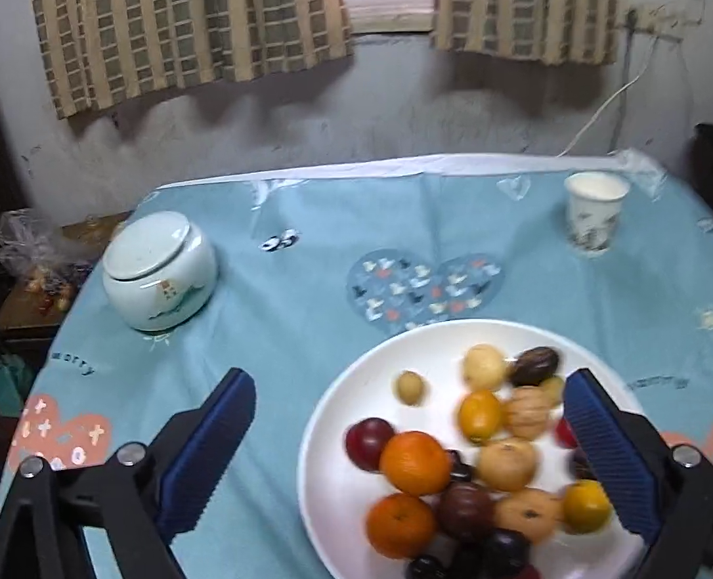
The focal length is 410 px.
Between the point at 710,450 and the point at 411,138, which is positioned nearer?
the point at 710,450

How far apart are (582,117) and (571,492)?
3.518 ft

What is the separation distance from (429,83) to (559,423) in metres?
0.904

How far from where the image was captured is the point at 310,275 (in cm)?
44.0

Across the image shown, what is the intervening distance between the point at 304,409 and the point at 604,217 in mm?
360

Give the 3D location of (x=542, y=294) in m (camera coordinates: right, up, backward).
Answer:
(0.189, -0.007, -0.382)

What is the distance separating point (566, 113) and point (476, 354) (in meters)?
0.961

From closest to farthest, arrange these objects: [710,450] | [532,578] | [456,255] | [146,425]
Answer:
[532,578]
[710,450]
[146,425]
[456,255]

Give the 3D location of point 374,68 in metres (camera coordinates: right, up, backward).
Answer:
(0.033, 0.545, -0.895)

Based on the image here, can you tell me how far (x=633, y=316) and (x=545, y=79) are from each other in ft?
2.687

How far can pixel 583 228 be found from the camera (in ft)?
1.294

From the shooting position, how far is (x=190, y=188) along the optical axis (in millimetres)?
612

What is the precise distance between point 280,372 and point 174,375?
108 mm

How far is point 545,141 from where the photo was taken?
100.6cm

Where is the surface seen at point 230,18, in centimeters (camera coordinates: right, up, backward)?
(-27.9, 54.1, -66.3)

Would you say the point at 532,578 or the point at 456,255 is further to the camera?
the point at 456,255

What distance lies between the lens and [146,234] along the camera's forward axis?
389 mm

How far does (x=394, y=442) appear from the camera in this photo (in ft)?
0.787

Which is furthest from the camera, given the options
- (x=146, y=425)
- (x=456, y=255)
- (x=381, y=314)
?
(x=456, y=255)

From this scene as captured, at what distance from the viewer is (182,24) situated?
706 mm

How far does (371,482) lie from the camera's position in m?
0.272

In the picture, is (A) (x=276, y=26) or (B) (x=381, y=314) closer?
(B) (x=381, y=314)

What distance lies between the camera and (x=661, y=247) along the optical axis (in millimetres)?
394
